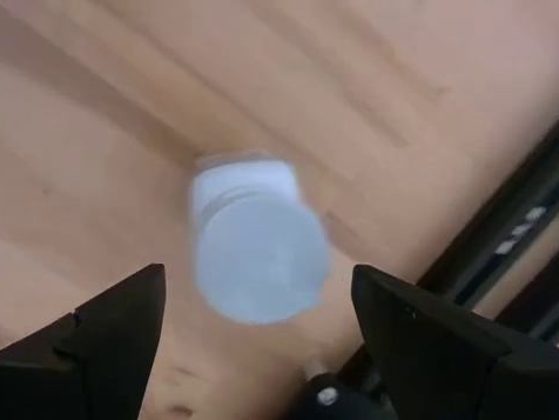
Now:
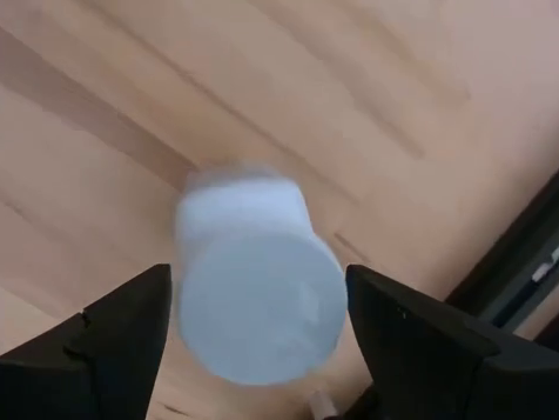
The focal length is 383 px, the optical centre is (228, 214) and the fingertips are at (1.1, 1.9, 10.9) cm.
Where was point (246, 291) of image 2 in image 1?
[252, 246]
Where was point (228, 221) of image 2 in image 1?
[236, 192]
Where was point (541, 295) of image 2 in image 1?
[505, 268]
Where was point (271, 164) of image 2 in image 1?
[271, 150]
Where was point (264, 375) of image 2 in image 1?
[267, 316]
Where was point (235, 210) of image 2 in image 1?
[242, 183]
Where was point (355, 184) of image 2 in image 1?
[346, 168]
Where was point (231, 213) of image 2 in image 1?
[236, 188]
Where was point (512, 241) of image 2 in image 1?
[481, 220]
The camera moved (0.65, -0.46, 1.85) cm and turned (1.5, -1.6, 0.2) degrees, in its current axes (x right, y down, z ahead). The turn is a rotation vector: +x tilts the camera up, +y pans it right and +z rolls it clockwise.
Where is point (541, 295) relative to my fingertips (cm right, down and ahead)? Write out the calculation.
Match in image 1: (505, 268)
Lens distortion: small
Without the rotation = (505, 268) rotated by (-1.5, 1.6, -0.2) degrees = (523, 279)
Disparity in x = 523 - 541 = -18 px
Pixels from centre = 523 - 228 = 295 px
Depth = (focal length * move right - pixels from centre * move ahead) / disparity = (383 * 0.65 - 295 * 1.85) / (-18) = (248.95 - 545.75) / (-18) = -296.8 / (-18) = 16.5 cm
Right of the camera ~ 13.7 cm
Down from the camera ~ 3.6 cm
From the fingertips = (right, down, depth) - fingertips = (13.7, 3.6, 16.5) - (1.1, 1.9, 10.9) = (12.6, 1.7, 5.6) cm
Between the fingers? no
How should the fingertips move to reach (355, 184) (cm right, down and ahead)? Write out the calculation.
Match in image 1: (346, 168)
Lens distortion: small
Without the rotation = (346, 168) rotated by (-1.5, 1.6, -0.2) degrees = (357, 177)
Disparity in y = 177 - 184 = -7 px, too small to triangulate
Depth by eye ~ 16.9 cm
Right of the camera = (x - centre x) * depth / focal length = (355 - 228) * 16.9 / 383 = 5.6 cm
Down from the camera = (y - centre y) * depth / focal length = (184 - 214) * 16.9 / 383 = -1.3 cm
From the fingertips = (right, down, depth) - fingertips = (5.6, -1.3, 16.9) - (1.1, 1.9, 10.9) = (4.5, -3.2, 6.0) cm
Between the fingers? no
